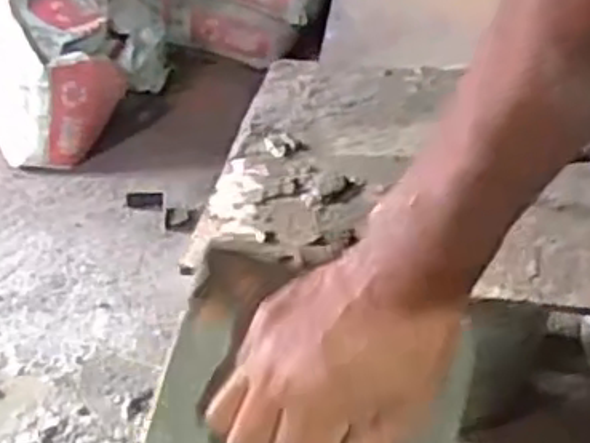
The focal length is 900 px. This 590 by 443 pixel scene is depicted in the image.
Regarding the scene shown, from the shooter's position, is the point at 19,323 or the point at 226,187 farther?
the point at 19,323

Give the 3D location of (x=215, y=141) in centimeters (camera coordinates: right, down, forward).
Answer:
(-16.5, -16.4, 185.2)

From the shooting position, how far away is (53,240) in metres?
1.50

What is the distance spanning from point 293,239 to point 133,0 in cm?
110.5

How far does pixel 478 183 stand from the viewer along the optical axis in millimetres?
392

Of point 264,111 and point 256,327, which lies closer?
point 256,327

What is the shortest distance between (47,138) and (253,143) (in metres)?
0.73

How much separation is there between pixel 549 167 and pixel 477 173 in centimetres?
3.2

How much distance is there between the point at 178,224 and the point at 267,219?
657mm

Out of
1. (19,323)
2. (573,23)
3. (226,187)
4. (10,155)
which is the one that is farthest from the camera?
(10,155)

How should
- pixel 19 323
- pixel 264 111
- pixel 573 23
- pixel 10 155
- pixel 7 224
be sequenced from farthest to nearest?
1. pixel 10 155
2. pixel 7 224
3. pixel 19 323
4. pixel 264 111
5. pixel 573 23

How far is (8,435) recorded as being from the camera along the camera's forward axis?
111.8cm

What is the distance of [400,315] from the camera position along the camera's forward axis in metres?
0.38

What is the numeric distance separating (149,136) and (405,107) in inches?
30.32

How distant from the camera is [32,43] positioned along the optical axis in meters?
1.62

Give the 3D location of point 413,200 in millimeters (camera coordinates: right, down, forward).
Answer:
(53, -9, 408)

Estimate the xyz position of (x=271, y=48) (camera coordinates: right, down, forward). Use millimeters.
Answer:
(-56, -394, 2079)

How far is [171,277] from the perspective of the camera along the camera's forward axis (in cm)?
142.0

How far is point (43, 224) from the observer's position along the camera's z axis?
154.4 cm

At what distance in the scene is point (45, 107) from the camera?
5.342 ft

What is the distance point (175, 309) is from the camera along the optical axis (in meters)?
1.36

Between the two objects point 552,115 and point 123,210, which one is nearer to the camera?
point 552,115

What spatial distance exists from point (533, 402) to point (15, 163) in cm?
104.0
